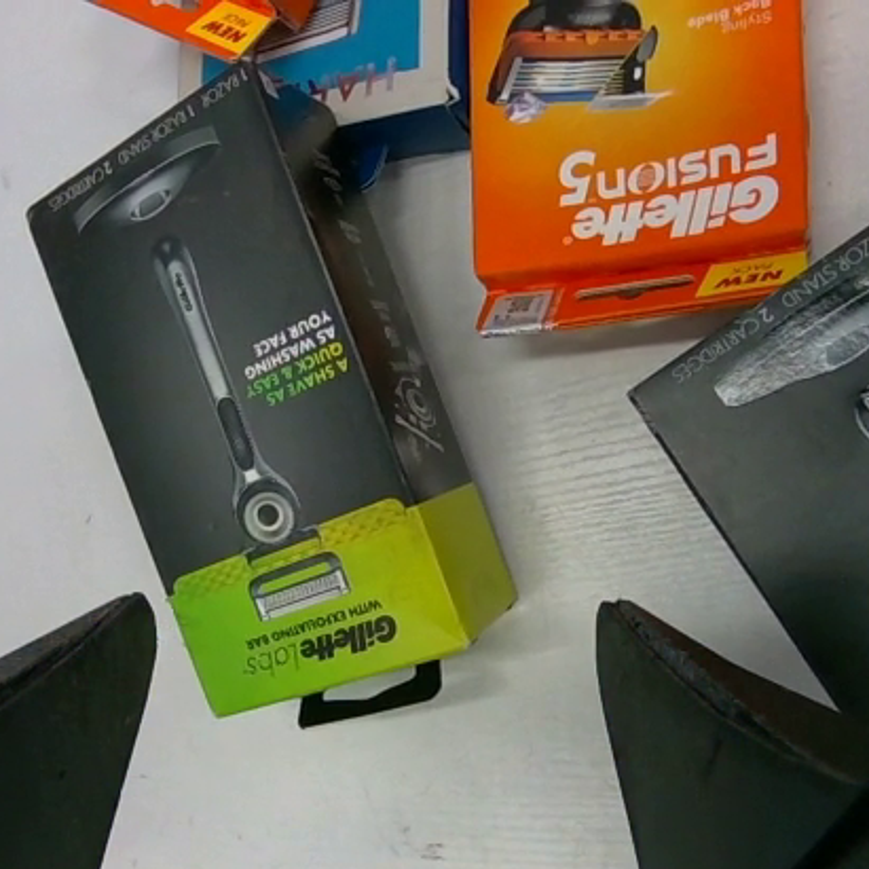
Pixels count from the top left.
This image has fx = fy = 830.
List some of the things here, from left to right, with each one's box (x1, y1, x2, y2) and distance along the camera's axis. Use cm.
1. black green razor box: [30, 66, 516, 715]; 25.0 cm
2. blue box: [180, 0, 469, 182]; 27.6 cm
3. orange razor box: [469, 0, 810, 334]; 25.0 cm

